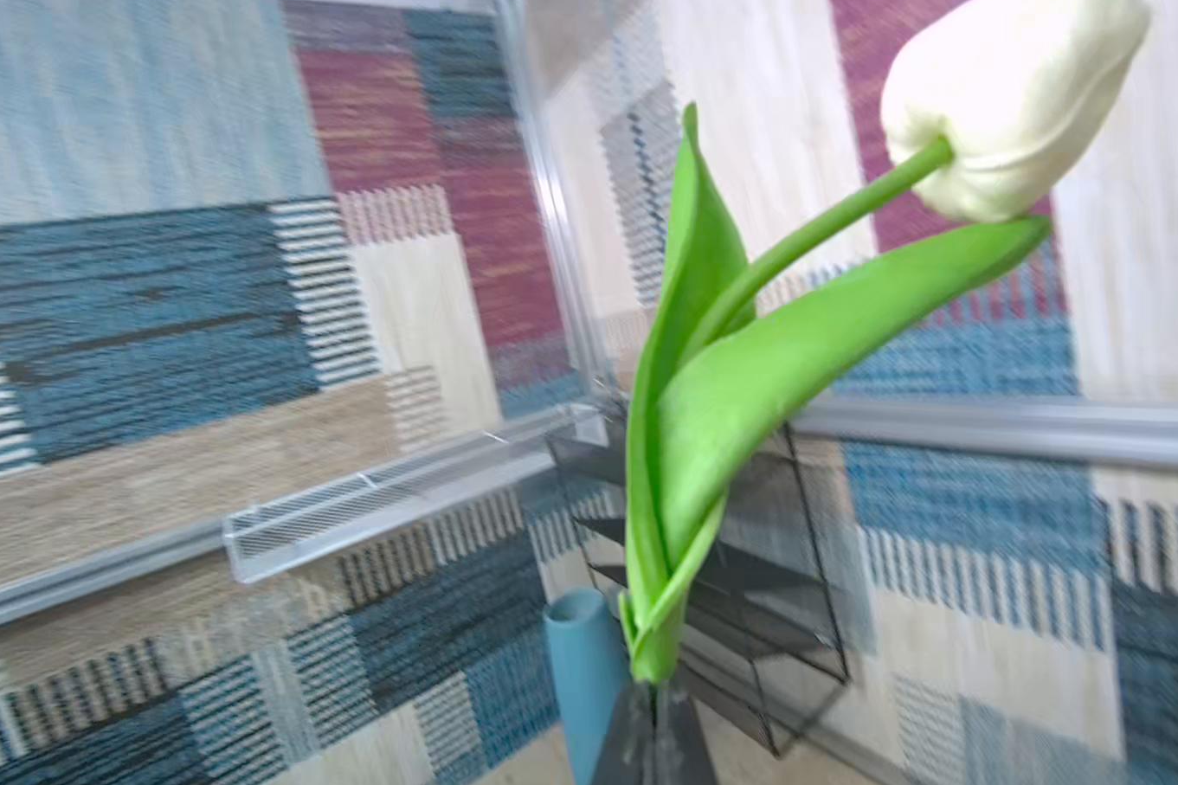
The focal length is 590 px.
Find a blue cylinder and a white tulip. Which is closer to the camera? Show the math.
Blue cylinder: pixel (583, 634), depth ≈ 62.3 cm
White tulip: pixel (1004, 82), depth ≈ 9.7 cm
Comparison: 9.7 < 62.3
Answer: white tulip
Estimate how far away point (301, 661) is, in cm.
70.5
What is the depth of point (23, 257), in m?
0.567
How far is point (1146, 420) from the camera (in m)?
0.345
